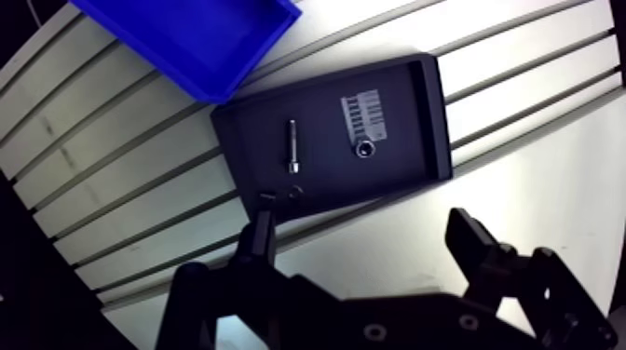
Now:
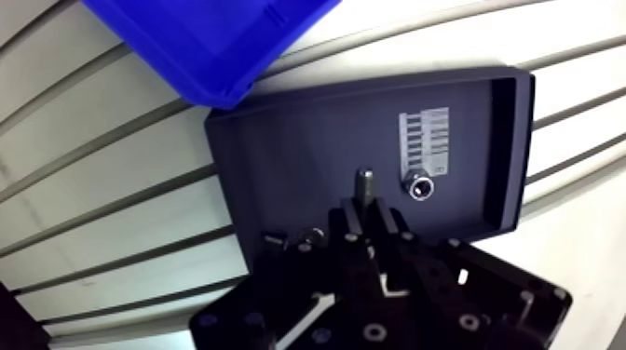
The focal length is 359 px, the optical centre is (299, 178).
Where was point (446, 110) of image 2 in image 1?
[376, 91]
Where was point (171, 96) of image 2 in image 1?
[190, 101]
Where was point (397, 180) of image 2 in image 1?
[348, 145]
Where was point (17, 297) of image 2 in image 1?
[76, 270]
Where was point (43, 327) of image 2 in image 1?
[97, 295]
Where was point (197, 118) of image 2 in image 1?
[206, 114]
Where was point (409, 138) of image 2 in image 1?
[351, 114]
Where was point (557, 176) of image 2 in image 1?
[493, 134]
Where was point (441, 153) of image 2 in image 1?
[378, 123]
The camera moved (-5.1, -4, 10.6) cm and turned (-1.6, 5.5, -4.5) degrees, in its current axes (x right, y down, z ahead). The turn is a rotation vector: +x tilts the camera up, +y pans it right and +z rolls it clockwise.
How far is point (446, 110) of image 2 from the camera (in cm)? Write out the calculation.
In image 1: (376, 91)
Lens distortion: too large to triangulate
Depth ≈ 22.1 cm
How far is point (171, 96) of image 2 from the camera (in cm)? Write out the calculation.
In image 1: (190, 101)
Lens distortion: too large to triangulate
Depth ≈ 21.3 cm
